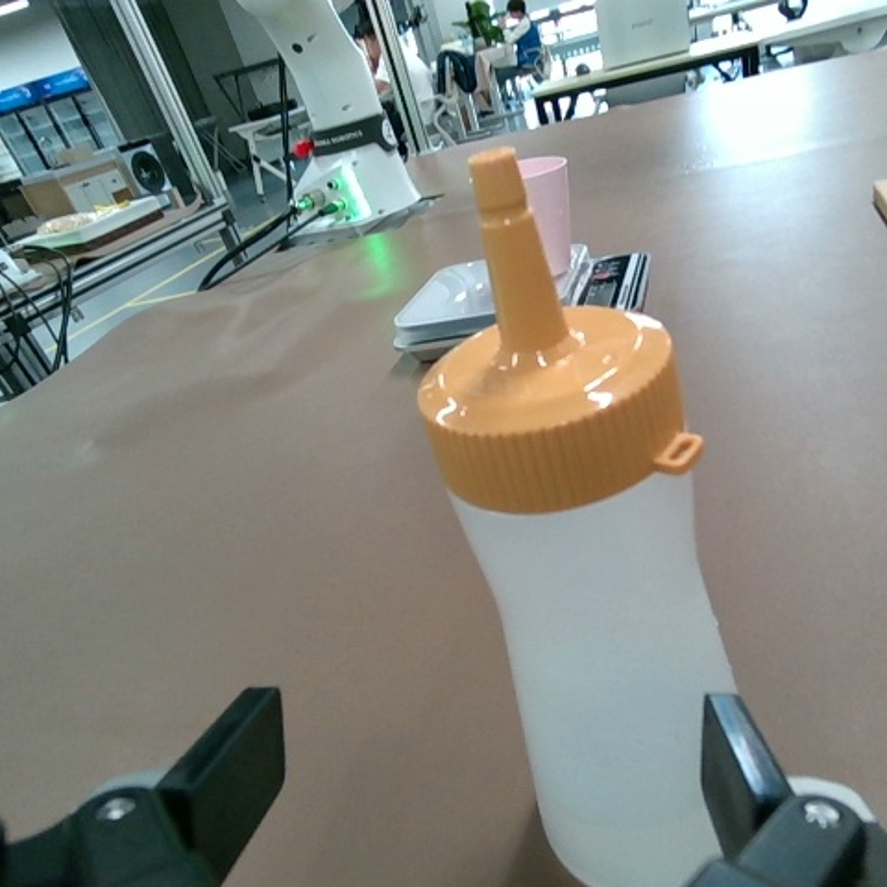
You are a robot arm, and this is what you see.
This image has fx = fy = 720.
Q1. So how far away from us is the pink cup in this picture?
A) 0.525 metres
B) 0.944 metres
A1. A

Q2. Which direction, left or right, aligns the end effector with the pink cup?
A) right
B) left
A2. A

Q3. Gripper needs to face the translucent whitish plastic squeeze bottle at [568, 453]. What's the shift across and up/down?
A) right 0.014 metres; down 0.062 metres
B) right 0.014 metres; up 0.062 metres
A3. B

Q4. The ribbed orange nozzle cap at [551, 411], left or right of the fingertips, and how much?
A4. right 0.011 metres

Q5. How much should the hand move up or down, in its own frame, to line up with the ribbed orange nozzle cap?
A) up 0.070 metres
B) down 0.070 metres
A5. A

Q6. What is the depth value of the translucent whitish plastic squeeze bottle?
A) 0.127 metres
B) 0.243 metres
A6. A

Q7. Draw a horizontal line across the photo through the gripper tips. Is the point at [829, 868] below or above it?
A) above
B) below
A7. B

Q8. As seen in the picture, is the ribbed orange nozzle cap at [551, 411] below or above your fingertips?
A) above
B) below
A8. A

